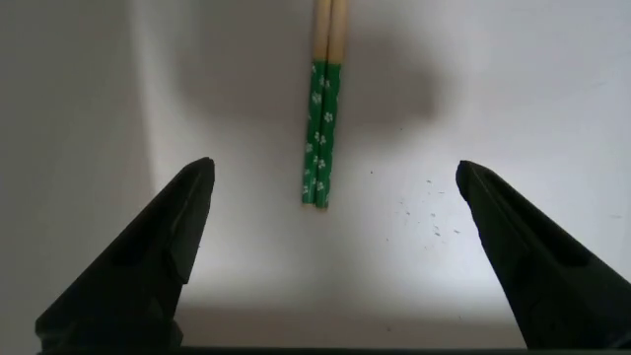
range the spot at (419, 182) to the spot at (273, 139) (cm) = 8.2
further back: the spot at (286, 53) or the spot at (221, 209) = spot at (221, 209)
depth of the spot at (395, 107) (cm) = 16.3
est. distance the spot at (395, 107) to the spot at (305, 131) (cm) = 4.8
